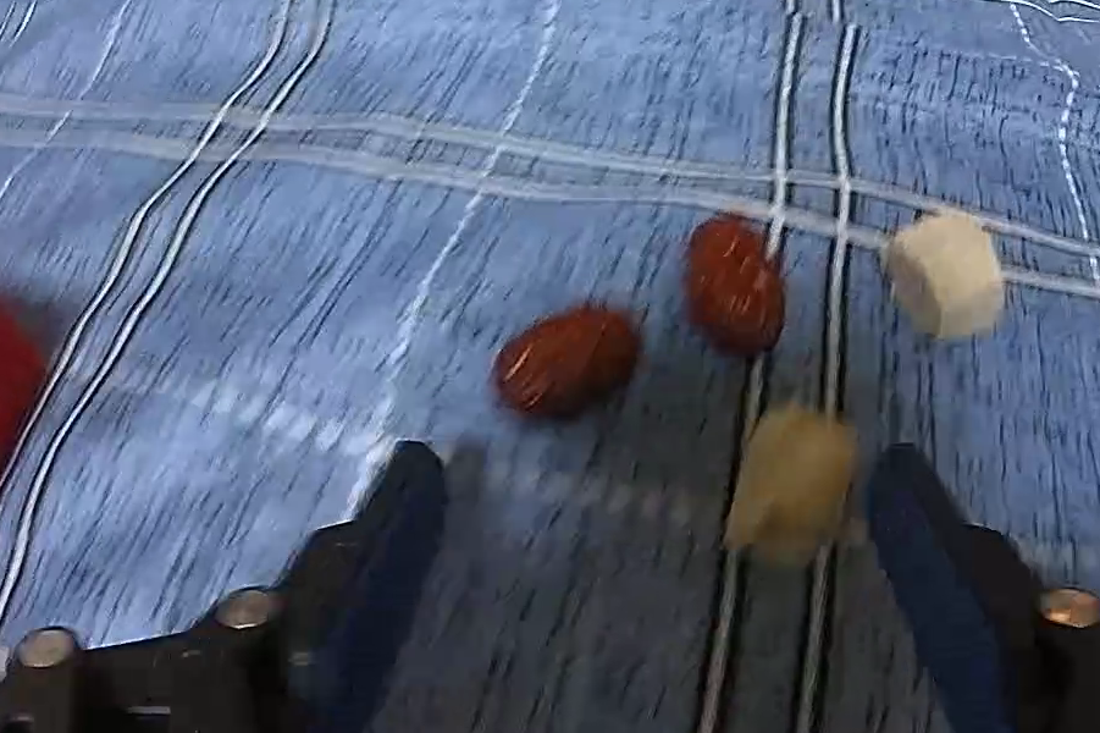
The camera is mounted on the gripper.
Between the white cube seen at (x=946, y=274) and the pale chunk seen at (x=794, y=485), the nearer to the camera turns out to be the pale chunk.
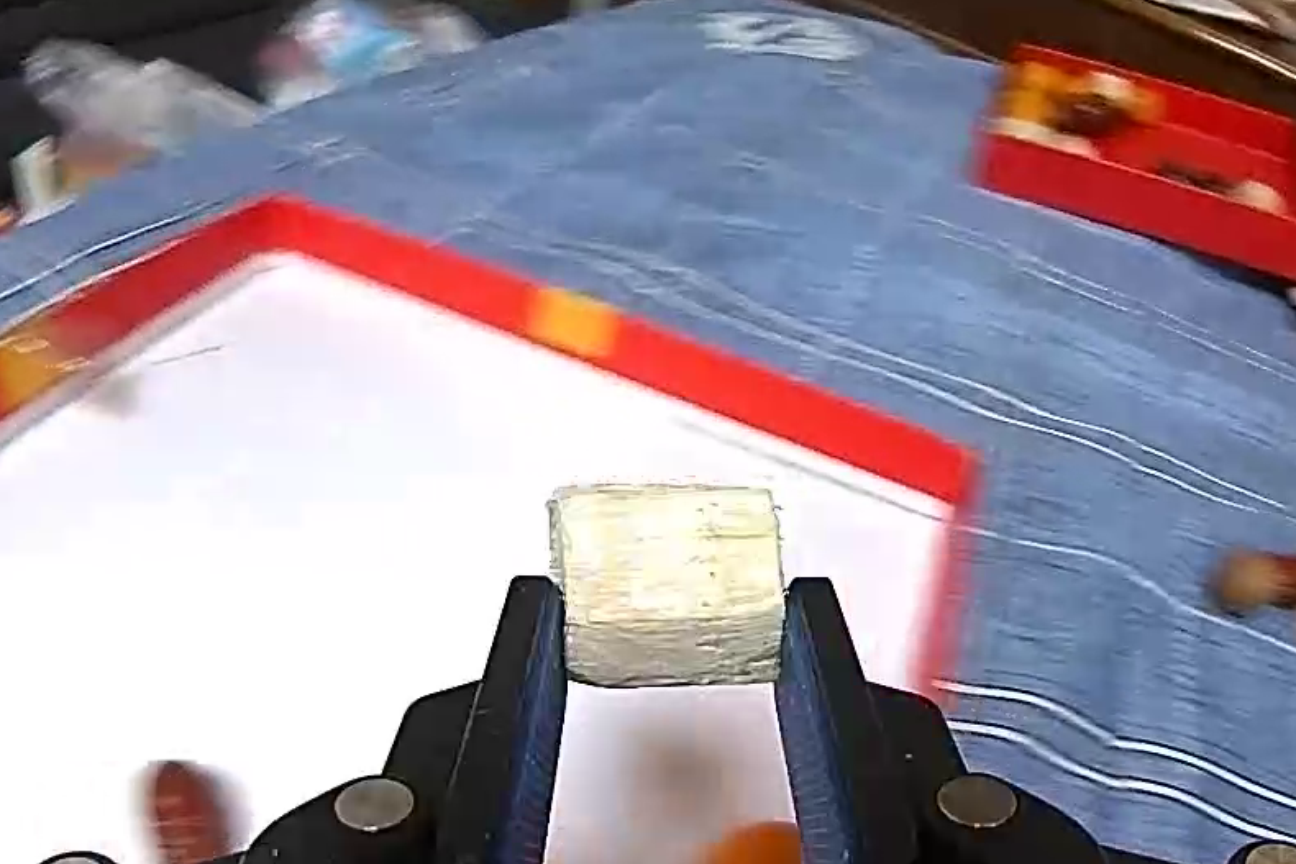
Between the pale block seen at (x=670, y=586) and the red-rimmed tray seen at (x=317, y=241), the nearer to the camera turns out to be the pale block.
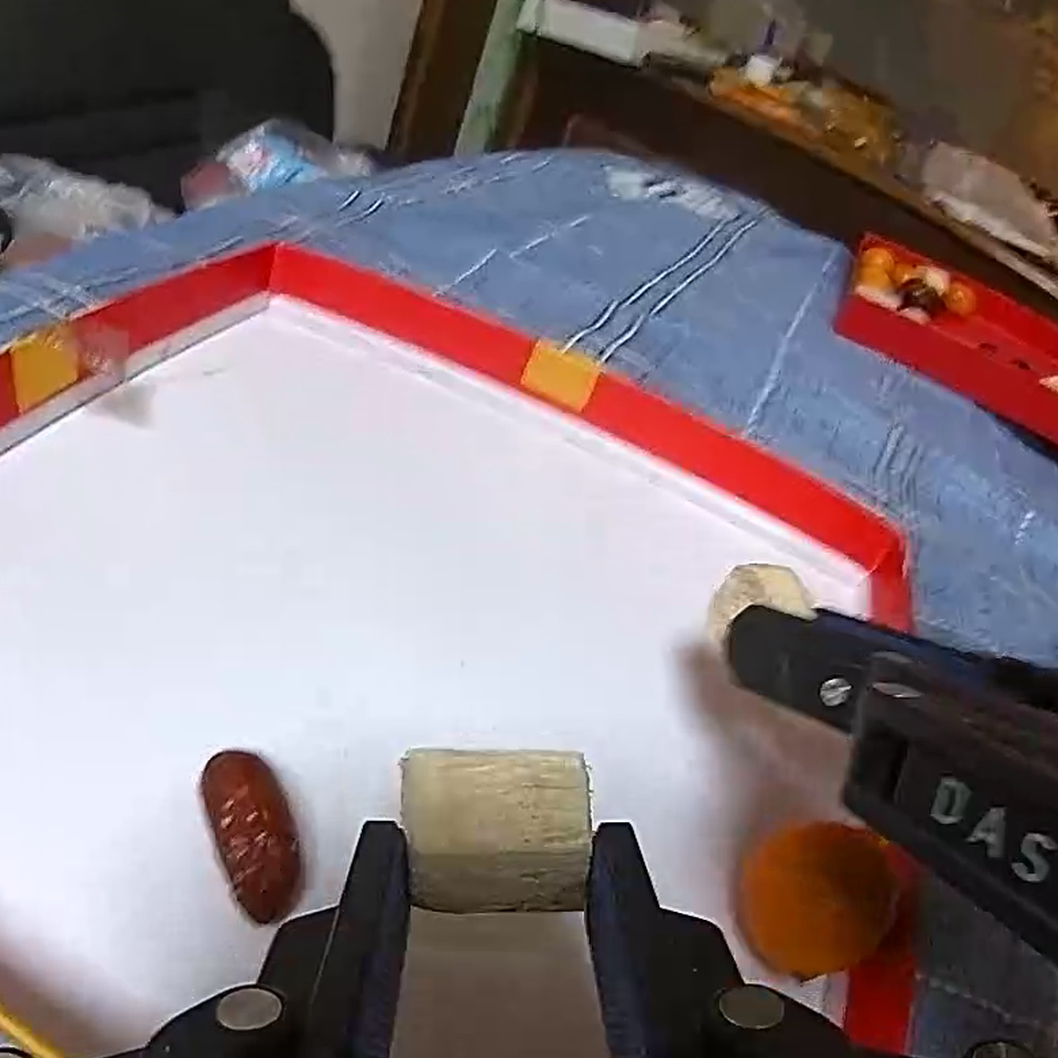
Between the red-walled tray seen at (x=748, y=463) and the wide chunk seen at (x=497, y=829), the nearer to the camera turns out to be the wide chunk.
